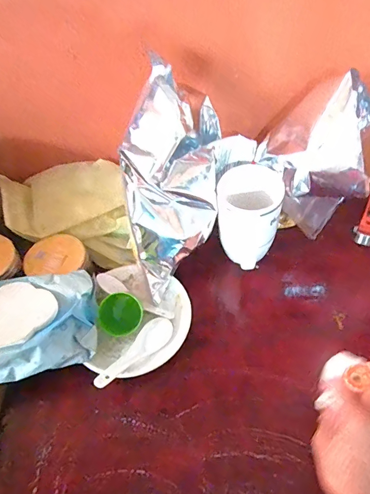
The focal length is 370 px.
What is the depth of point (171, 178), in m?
0.443
